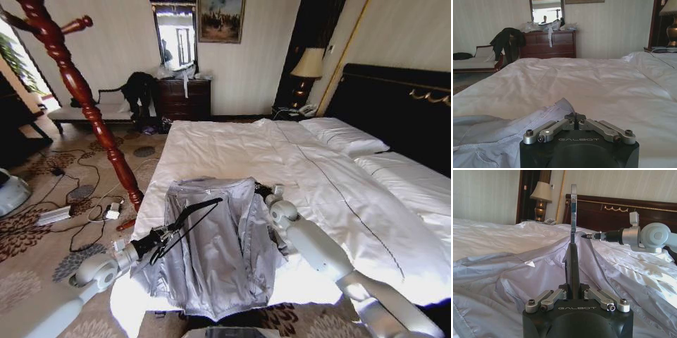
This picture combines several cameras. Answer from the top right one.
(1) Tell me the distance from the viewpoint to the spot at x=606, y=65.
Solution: 120.7 cm
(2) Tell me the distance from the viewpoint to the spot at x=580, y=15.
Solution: 315.1 cm
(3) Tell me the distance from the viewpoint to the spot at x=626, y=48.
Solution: 329.1 cm
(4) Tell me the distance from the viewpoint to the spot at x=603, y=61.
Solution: 138.5 cm
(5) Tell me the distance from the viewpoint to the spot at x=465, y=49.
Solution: 364.7 cm
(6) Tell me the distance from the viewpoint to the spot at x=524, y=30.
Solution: 295.9 cm
